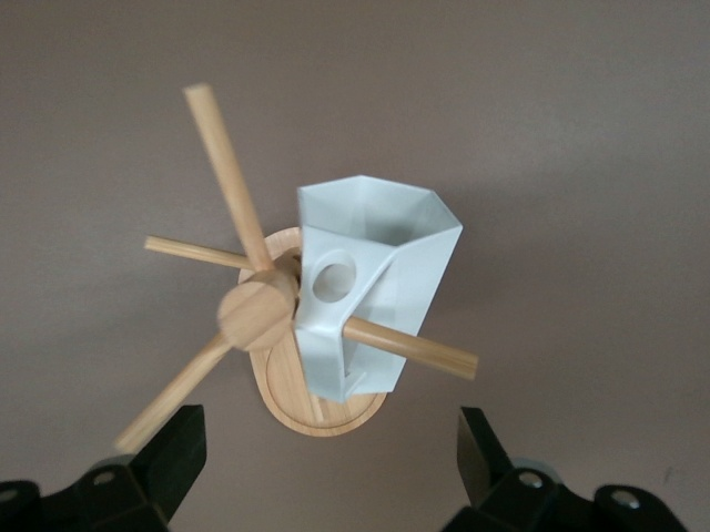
Tell me which of the spot at pixel <291, 294> and the spot at pixel <579, 454> is more distant from the lens.
A) the spot at pixel <291, 294>
B) the spot at pixel <579, 454>
B)
What's the distance from my viewpoint to the spot at pixel <391, 493>?
A) 9.8 inches
B) 18.5 inches
C) 2.7 inches
D) 5.2 inches
B)
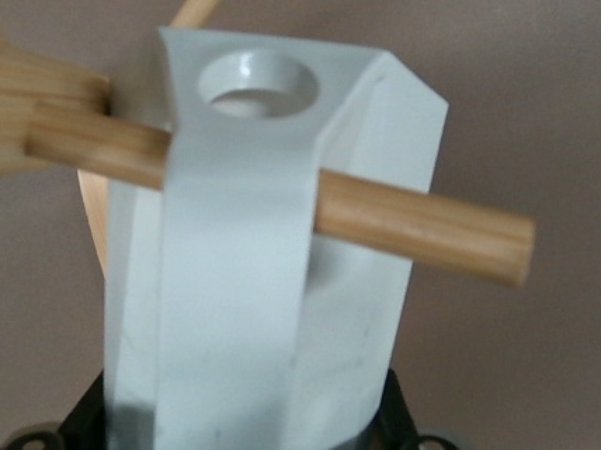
Tell me which of the spot at pixel <506, 325> and the spot at pixel <358, 269> is more distant from the lens.
A) the spot at pixel <506, 325>
B) the spot at pixel <358, 269>
A)
What's the distance from my viewpoint to the spot at pixel <570, 339>?
A) 27.4 inches
B) 47.9 inches
C) 83.5 inches
D) 15.7 inches
D)
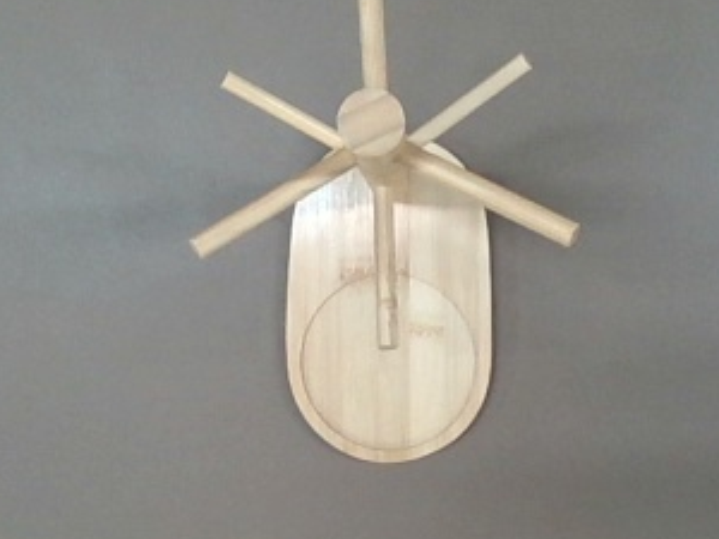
Tell me which of the spot at pixel <456, 106> and the spot at pixel <156, 348> is more distant from the lens.
A) the spot at pixel <456, 106>
B) the spot at pixel <156, 348>
B)
What's the distance from my viewpoint to the spot at pixel <715, 231>?
A) 24.4 inches
B) 146.0 inches
C) 44.3 inches
D) 80.4 inches
A)
